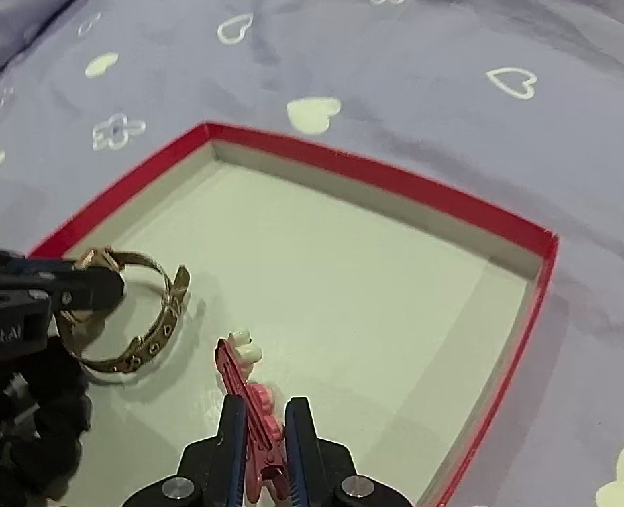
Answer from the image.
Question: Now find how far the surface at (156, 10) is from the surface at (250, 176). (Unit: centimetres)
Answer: That's roughly 30.4 cm.

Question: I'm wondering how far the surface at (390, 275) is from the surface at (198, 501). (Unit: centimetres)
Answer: 13.5 cm or so.

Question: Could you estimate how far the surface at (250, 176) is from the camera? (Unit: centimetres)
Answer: About 24.1 cm.

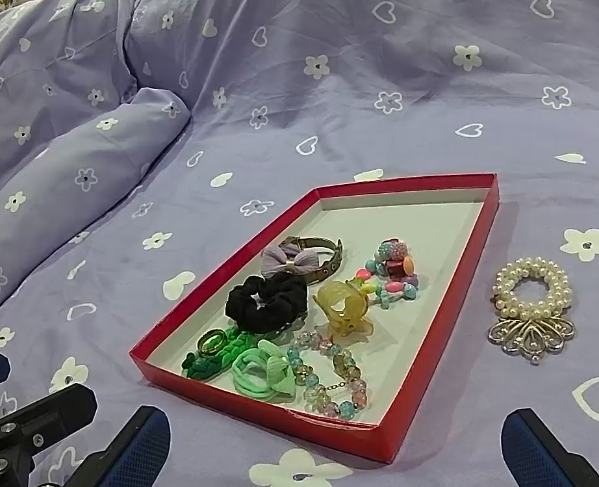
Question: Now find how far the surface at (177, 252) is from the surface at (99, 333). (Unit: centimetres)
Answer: That's roughly 14.6 cm.

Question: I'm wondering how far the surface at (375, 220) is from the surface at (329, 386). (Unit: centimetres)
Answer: 21.8 cm or so.

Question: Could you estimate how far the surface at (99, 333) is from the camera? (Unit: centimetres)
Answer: About 34.8 cm.

